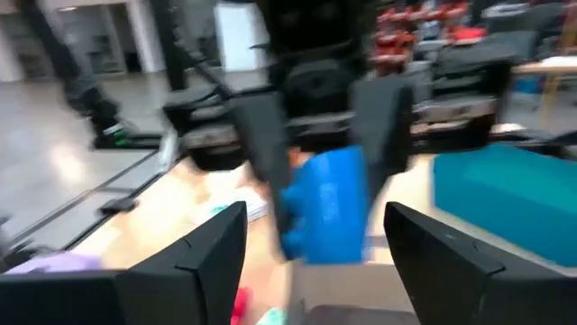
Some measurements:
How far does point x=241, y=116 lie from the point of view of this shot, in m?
0.148m
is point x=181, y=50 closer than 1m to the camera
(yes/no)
yes
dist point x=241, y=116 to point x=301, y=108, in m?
0.039m
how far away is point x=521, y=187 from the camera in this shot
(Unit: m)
0.398m
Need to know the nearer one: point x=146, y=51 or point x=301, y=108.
point x=301, y=108
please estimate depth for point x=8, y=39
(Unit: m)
4.484m
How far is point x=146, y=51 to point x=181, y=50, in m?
5.169m
